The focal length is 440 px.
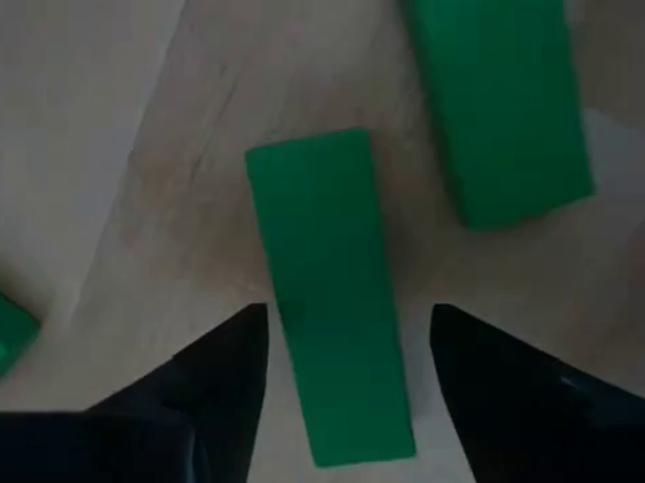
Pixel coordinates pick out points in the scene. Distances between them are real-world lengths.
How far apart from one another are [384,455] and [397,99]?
9.5cm

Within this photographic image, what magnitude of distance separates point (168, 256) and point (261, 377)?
46mm

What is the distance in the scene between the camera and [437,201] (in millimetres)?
118

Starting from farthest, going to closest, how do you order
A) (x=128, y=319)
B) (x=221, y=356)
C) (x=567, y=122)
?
(x=128, y=319)
(x=567, y=122)
(x=221, y=356)

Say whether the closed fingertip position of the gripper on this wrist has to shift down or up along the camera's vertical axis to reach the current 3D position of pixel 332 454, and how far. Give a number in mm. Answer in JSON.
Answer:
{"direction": "down", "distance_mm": 40}

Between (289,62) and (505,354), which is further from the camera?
(289,62)

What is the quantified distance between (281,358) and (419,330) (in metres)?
0.042

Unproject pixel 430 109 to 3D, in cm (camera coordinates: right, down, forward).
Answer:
(2.7, -3.3, 11.0)

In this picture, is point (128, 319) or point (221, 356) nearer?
point (221, 356)

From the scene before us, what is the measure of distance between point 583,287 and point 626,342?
0.022 metres

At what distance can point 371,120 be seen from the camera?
0.372 feet

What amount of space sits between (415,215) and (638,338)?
7.5 centimetres

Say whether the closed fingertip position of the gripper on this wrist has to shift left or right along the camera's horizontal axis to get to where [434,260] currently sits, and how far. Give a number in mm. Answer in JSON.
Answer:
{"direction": "right", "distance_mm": 24}

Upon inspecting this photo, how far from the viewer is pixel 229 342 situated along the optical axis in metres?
0.079

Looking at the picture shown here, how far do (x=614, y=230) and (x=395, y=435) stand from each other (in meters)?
0.081

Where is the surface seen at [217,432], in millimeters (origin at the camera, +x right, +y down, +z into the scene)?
(-17, 31, 69)

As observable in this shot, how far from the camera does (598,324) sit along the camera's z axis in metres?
0.126

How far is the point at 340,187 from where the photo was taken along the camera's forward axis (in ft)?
0.339

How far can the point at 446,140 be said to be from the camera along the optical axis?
0.348ft

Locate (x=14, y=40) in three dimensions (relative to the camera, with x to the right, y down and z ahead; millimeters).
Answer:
(-81, -52, 110)

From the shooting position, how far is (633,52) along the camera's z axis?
0.353 feet

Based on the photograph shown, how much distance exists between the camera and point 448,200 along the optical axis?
0.118 m

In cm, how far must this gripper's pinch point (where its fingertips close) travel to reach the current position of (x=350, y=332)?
0.4

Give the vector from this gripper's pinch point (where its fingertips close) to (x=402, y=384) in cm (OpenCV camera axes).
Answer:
(1.4, 1.8, 0.5)

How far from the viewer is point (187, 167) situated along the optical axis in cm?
11.7

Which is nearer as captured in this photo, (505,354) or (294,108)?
(505,354)

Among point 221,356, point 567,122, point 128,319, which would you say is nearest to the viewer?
point 221,356
